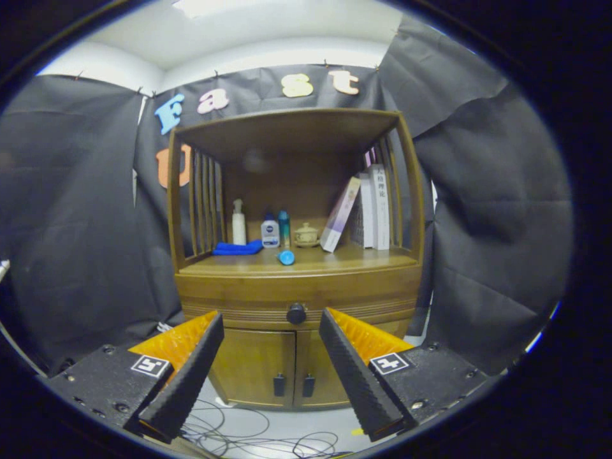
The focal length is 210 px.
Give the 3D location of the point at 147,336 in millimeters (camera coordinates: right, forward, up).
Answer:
(-996, 849, -820)

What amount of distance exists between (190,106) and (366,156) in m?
1.222

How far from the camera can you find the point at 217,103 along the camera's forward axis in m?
1.006

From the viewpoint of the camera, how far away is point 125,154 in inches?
31.60

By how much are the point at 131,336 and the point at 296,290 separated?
1.267 m

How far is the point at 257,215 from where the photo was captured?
0.732 m

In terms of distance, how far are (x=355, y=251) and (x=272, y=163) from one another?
462 mm

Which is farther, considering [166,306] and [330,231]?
[166,306]

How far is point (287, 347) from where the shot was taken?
388mm

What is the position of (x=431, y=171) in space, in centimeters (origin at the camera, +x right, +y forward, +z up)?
(70.5, 92.4, 36.0)

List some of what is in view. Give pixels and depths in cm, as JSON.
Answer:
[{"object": "small lidded ceramic pot", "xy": [305, 235], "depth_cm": 66.0}, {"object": "white pump bottle", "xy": [238, 222], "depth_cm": 68.3}, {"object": "table", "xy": [356, 259], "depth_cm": 47.7}, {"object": "folded blue cloth", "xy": [238, 247], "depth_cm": 58.8}, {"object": "wooden cabinet", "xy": [296, 268], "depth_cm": 42.1}, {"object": "drawer", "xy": [298, 299], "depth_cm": 38.6}]

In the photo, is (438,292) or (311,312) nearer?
(311,312)

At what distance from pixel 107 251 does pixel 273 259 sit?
3.287 feet

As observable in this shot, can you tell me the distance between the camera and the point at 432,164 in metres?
0.887

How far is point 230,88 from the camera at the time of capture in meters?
1.018

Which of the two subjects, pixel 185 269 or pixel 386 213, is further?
pixel 386 213

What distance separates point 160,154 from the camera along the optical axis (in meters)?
0.920

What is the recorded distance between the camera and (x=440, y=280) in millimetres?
858
